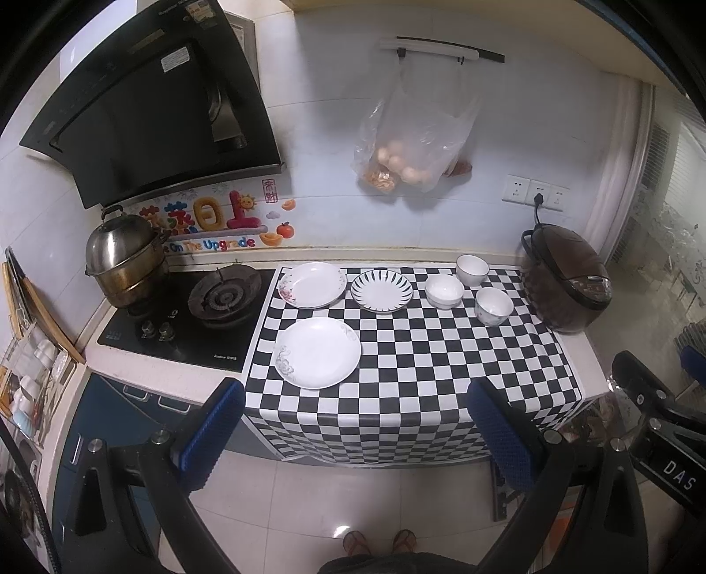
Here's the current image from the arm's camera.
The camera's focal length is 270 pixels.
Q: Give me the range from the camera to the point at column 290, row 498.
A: It's 0.939 m away.
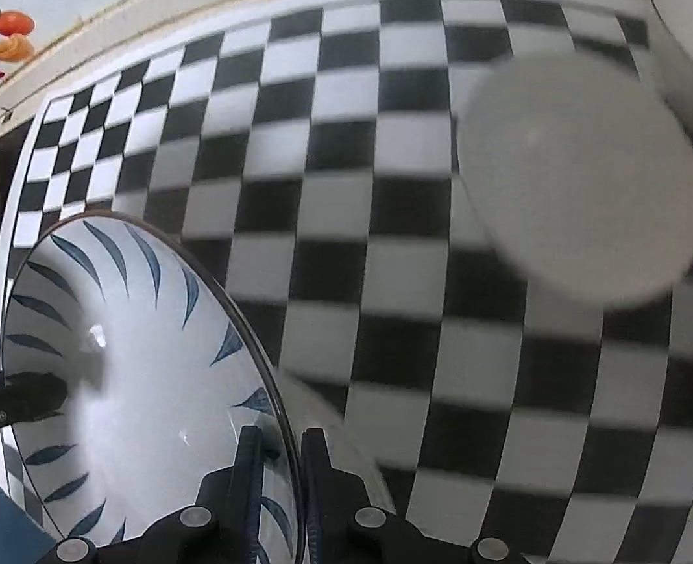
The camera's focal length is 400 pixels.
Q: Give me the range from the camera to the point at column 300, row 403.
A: It's 0.210 m away.
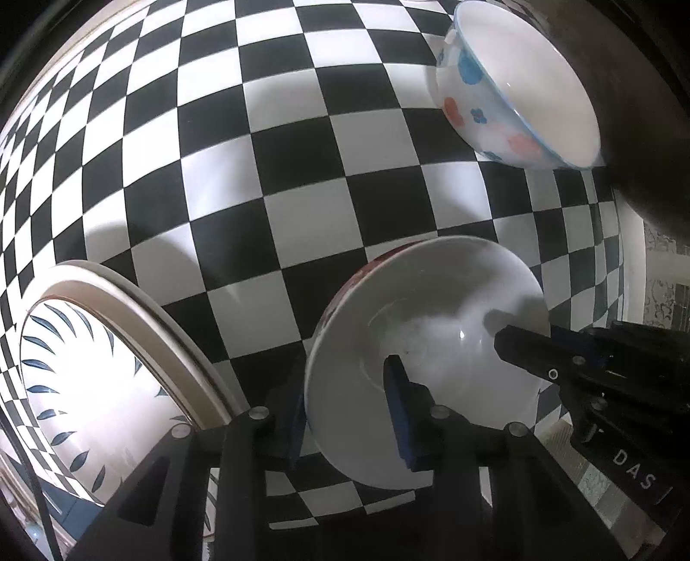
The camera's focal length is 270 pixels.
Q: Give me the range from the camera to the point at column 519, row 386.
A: It's 0.108 m away.
